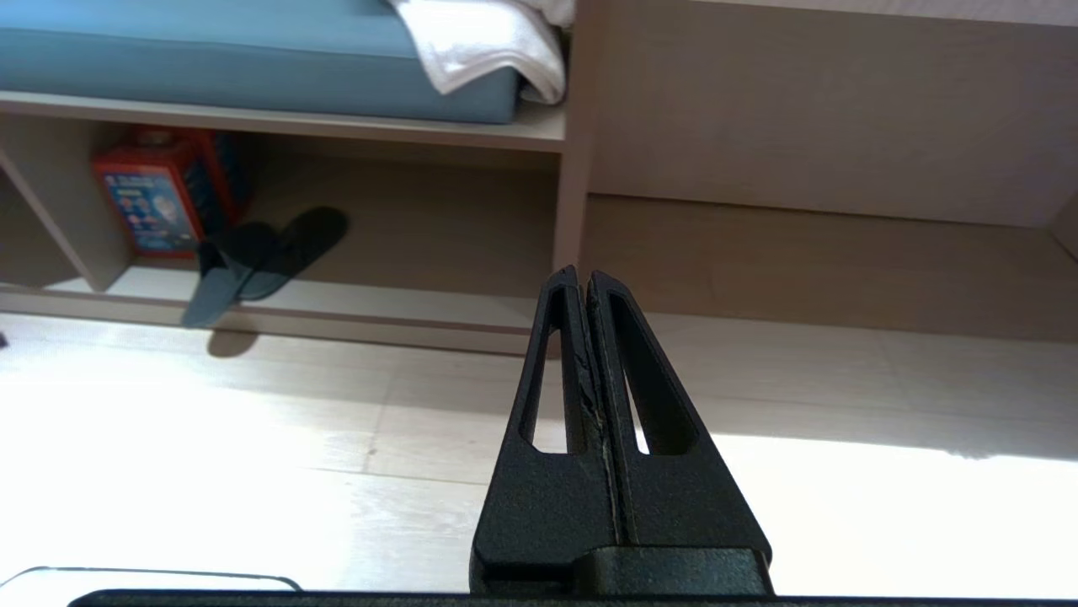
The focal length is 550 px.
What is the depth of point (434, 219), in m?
1.152
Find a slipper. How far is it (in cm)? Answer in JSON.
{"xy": [316, 230], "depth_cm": 109.3}
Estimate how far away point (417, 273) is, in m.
1.033
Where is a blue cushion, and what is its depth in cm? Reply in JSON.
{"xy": [301, 56], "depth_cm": 67.8}
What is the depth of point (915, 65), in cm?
110.5
